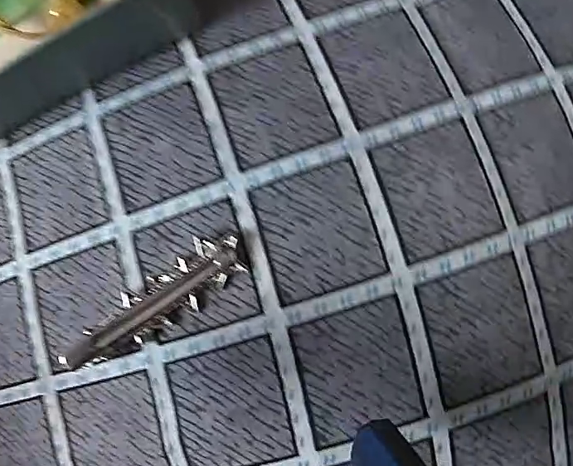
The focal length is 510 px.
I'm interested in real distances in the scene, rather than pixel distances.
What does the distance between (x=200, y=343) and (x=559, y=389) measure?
4.52 inches

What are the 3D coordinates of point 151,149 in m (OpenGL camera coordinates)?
(-0.043, 0.028, -0.162)

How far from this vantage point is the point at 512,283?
0.475ft

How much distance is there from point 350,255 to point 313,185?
2.4cm

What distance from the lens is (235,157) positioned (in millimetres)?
159

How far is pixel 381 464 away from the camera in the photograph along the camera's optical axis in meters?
0.095

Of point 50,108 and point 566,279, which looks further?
point 50,108

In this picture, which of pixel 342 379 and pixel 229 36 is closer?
pixel 342 379

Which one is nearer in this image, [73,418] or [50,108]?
[73,418]

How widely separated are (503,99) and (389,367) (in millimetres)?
93

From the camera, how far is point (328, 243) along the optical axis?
15.2cm

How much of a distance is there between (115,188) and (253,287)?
56mm

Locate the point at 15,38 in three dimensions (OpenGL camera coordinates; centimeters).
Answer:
(-10.3, 8.2, -17.4)

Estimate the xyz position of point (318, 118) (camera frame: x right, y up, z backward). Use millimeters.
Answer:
(11, 36, -159)

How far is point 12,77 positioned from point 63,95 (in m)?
0.026

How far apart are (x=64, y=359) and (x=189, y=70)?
10.6 centimetres

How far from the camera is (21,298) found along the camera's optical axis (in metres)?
0.156

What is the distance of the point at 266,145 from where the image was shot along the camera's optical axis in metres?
0.159

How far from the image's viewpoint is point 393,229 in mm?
151

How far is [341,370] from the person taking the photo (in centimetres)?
14.4

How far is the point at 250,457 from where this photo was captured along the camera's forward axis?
0.141 metres
